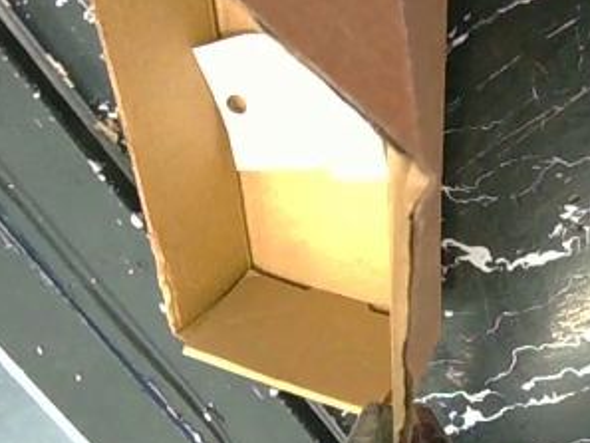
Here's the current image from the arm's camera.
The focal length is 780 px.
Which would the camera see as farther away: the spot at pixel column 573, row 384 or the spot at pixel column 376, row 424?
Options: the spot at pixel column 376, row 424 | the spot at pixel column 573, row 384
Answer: the spot at pixel column 573, row 384
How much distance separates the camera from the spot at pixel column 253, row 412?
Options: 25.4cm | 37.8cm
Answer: 37.8cm
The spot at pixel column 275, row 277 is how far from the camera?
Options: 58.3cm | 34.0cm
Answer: 34.0cm
